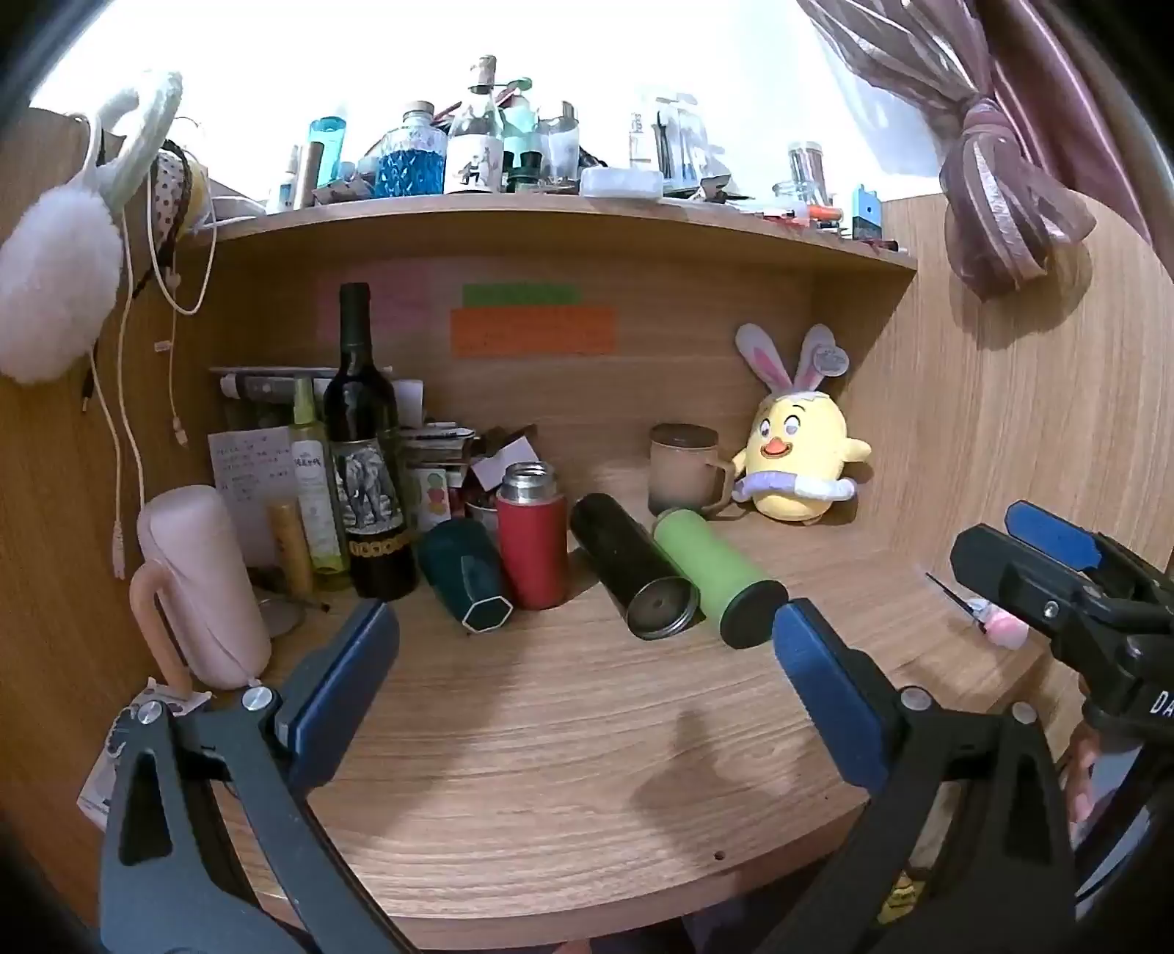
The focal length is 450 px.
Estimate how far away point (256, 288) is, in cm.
41.0
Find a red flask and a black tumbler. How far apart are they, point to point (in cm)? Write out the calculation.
Red flask: at (532, 508), depth ≈ 36.8 cm
Black tumbler: at (654, 597), depth ≈ 35.4 cm
Gap in the image plane ≈ 12.3 cm
Depth gap = 36.8 − 35.4 = 1.4 cm
Straight-line distance = √(gap in the image plane² + depth gap²) = √(12.3² + 1.4²) = 12.4 cm
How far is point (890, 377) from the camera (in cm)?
47.1
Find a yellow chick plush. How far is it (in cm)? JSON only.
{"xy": [797, 452], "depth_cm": 52.4}
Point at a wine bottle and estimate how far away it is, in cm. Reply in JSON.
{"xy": [360, 398], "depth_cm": 34.9}
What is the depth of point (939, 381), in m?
0.392
